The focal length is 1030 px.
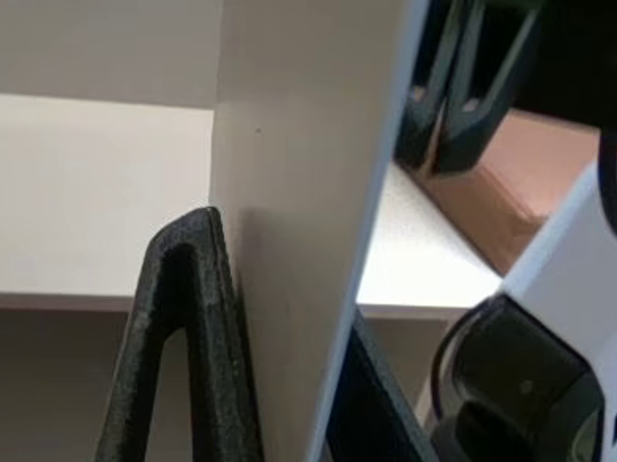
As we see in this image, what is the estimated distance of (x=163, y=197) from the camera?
1188 mm

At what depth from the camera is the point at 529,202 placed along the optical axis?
1175mm

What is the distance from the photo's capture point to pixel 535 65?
0.957ft

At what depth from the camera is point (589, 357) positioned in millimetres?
476

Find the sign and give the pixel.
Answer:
(311,182)

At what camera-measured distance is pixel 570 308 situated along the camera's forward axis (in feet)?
1.59

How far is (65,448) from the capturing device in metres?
1.24

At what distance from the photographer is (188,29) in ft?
4.46
